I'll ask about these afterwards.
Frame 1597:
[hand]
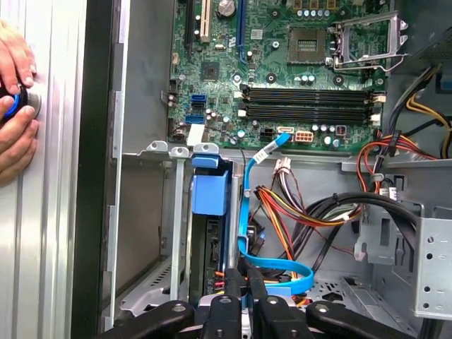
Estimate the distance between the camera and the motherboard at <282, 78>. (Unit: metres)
roughly 0.324 m
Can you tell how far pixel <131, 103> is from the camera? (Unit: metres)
roughly 0.256 m
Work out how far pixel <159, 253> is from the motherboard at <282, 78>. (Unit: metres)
roughly 0.256 m
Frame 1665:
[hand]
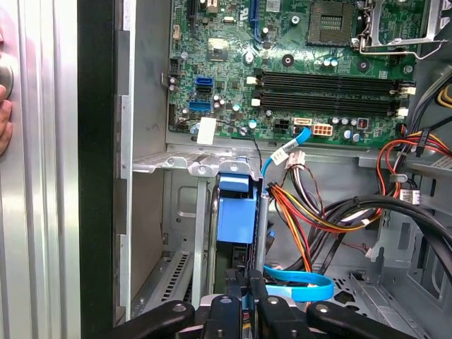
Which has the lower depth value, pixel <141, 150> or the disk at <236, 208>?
the disk at <236, 208>
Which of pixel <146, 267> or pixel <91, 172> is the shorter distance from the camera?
pixel <91, 172>
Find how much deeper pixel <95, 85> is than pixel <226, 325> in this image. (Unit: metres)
roughly 0.052 m
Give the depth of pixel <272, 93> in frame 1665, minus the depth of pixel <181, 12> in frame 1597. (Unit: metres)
-0.053 m
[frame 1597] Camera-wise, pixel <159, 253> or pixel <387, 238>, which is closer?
pixel <387, 238>
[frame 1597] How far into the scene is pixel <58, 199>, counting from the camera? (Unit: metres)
roughly 0.378 m
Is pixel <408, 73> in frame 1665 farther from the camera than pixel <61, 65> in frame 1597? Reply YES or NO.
NO
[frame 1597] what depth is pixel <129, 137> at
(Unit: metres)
roughly 0.255 m
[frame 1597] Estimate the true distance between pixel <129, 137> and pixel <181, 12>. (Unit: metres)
roughly 0.187 m
